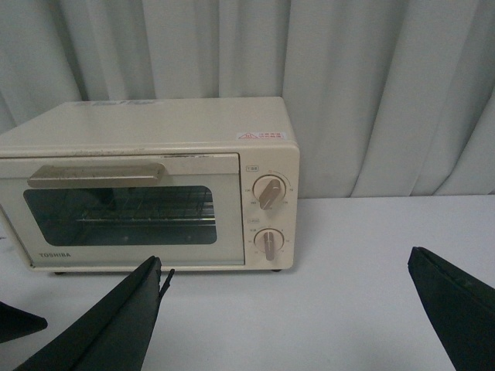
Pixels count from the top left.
> whats the distance gripper tips -> the knobs
About 23.7 cm straight-line.
